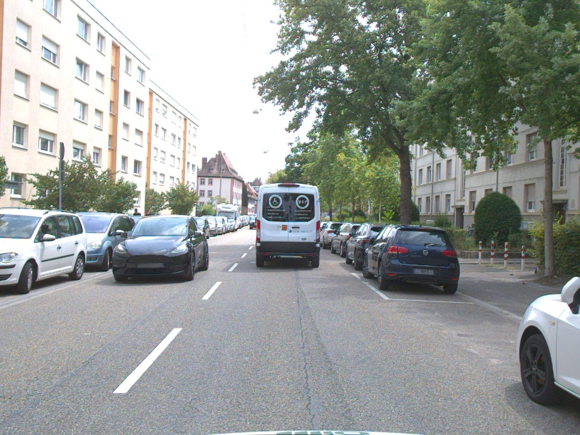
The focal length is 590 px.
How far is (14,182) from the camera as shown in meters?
30.6

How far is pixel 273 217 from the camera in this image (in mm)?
17142

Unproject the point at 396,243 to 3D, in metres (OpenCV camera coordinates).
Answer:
(2.34, 0.54, 12.83)

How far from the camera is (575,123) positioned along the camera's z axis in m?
17.5

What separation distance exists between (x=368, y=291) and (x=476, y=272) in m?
8.05

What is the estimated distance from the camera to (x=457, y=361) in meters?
6.53

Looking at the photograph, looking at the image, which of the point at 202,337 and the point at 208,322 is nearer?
the point at 202,337

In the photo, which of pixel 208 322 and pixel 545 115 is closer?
pixel 208 322

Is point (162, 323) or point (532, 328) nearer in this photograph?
point (532, 328)

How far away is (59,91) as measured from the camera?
3833 centimetres

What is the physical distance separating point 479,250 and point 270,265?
9910 millimetres

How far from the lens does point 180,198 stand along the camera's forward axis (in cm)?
7155

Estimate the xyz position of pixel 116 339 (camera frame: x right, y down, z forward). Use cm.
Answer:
(-222, 149, 752)

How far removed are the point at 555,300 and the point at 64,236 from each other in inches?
470

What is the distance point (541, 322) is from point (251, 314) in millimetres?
5239

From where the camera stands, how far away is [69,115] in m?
39.8

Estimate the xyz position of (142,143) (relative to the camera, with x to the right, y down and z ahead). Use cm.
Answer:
(-1434, -688, 5690)

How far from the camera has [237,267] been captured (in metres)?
18.4

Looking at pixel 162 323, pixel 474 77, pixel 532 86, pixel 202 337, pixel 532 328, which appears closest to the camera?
pixel 532 328

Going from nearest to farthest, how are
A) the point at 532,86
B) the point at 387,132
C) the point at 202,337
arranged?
the point at 202,337 → the point at 532,86 → the point at 387,132

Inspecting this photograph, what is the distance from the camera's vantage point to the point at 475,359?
22.3ft

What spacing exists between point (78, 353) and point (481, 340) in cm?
523

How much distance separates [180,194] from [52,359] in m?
65.6
